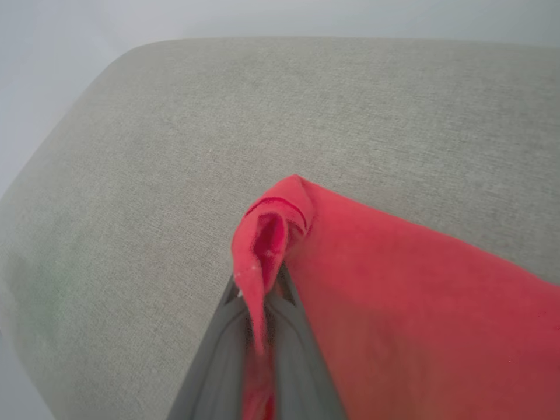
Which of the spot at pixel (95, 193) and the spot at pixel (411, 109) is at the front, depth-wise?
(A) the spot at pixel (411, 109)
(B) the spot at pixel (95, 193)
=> A
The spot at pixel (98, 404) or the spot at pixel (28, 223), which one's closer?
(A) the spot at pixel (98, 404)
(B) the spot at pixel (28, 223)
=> A
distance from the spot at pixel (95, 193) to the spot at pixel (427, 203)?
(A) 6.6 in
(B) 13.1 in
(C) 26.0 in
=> B
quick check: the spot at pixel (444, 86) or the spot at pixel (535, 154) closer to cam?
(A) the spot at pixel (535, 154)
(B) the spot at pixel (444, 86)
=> A
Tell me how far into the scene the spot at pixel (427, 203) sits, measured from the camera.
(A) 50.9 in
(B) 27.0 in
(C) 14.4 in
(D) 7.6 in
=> D
